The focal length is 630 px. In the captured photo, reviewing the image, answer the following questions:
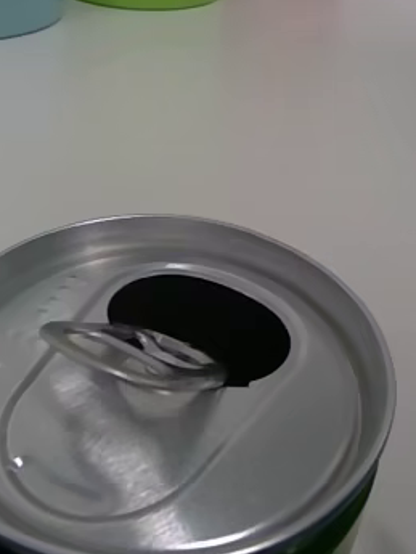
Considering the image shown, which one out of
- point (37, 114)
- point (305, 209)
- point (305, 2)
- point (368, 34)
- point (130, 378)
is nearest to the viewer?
point (130, 378)

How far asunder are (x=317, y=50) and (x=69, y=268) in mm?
446

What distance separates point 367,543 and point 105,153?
0.765ft

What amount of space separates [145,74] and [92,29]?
0.323 ft

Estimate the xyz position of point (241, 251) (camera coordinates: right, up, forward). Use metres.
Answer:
(0.005, 0.004, 0.091)

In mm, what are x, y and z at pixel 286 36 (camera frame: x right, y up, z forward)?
(63, 194, 505)

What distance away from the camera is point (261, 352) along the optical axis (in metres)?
0.081

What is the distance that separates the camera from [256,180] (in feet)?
1.037

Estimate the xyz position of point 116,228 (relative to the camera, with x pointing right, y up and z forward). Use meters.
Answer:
(-0.013, 0.007, 0.092)

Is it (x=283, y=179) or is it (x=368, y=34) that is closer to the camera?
(x=283, y=179)

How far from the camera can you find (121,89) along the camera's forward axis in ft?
1.310

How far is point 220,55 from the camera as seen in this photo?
18.13 inches

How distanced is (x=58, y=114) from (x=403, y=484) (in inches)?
10.94

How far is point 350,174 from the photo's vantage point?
1.077 feet

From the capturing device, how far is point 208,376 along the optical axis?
0.073 meters

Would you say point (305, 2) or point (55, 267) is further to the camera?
point (305, 2)

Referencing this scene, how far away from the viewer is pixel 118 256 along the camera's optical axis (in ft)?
0.295

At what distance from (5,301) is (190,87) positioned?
1.155ft

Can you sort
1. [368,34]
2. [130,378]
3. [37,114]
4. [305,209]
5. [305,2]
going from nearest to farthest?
[130,378] → [305,209] → [37,114] → [368,34] → [305,2]

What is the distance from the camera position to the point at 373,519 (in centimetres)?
17.1

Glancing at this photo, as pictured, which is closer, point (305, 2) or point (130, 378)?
point (130, 378)

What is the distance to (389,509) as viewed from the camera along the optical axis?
174 mm

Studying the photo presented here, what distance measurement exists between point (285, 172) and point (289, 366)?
10.19 inches
